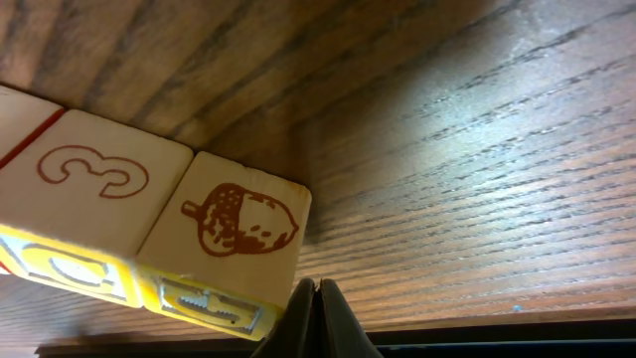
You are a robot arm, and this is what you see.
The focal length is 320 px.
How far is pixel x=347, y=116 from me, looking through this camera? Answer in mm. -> approx. 65 millimetres
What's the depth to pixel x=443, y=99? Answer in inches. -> approx. 2.3 inches
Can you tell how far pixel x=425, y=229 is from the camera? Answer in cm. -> approx. 8.9 centimetres
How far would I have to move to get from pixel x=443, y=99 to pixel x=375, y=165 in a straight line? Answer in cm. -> approx. 2.1 centimetres
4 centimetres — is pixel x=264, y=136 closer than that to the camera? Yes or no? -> no
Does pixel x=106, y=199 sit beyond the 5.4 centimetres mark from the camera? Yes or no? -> yes
